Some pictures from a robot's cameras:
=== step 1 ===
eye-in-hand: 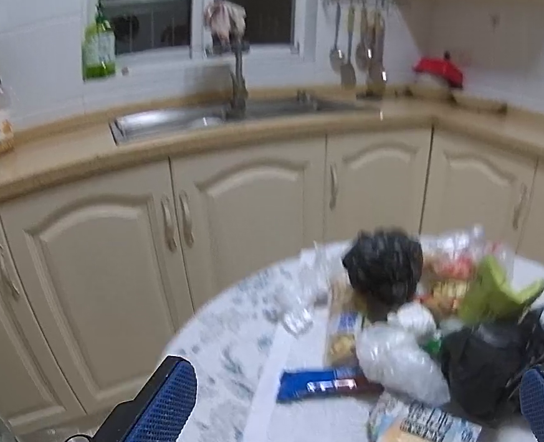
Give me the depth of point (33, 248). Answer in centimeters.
81.1 centimeters
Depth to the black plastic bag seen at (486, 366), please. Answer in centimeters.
26.5 centimeters
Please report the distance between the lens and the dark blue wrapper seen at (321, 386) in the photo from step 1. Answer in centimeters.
32.0 centimeters
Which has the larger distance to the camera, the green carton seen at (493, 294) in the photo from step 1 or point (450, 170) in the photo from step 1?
point (450, 170) in the photo from step 1
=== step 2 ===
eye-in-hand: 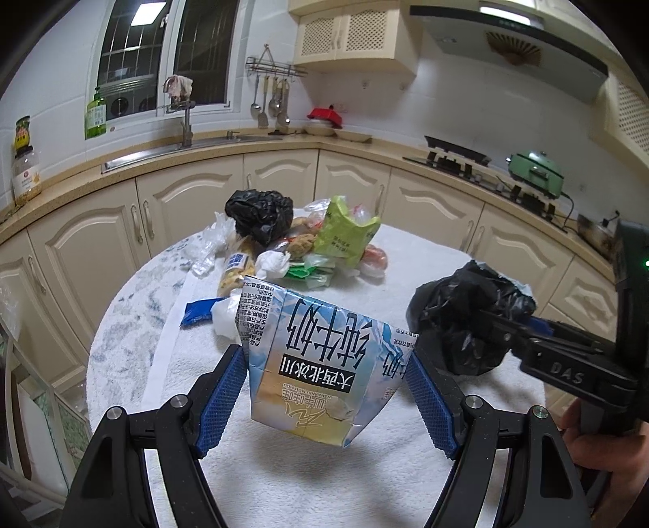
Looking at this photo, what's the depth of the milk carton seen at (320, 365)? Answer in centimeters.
10.7 centimeters
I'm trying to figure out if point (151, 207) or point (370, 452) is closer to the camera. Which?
point (370, 452)
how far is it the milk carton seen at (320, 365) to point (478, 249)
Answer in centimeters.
96.2 centimeters
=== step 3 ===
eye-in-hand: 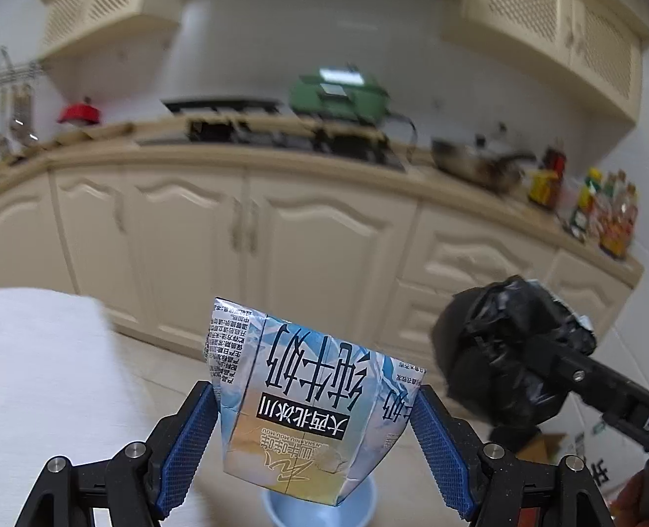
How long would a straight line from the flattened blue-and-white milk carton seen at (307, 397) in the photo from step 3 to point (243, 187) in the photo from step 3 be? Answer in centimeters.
70.2 centimeters
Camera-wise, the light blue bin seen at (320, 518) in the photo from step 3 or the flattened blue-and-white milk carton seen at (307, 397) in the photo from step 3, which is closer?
the flattened blue-and-white milk carton
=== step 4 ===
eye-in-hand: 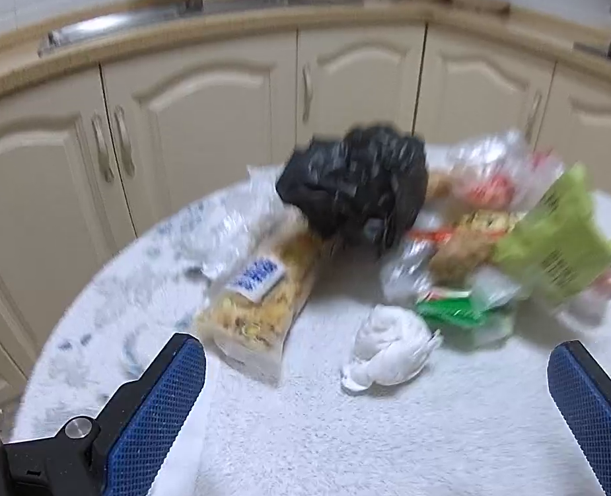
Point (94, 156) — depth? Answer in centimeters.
77.5 centimeters
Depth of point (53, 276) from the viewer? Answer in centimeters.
85.0 centimeters
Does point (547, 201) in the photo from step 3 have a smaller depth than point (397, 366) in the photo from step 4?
no
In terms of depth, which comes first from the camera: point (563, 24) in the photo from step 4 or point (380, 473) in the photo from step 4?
point (380, 473) in the photo from step 4
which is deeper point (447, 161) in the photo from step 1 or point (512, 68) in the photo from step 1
point (512, 68) in the photo from step 1
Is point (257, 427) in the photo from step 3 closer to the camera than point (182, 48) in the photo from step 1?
yes
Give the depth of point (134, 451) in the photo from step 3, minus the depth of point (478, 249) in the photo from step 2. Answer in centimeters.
-79.5 centimeters
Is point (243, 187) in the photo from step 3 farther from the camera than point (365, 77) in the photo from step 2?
no
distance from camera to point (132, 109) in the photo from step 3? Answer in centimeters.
119.1 centimeters
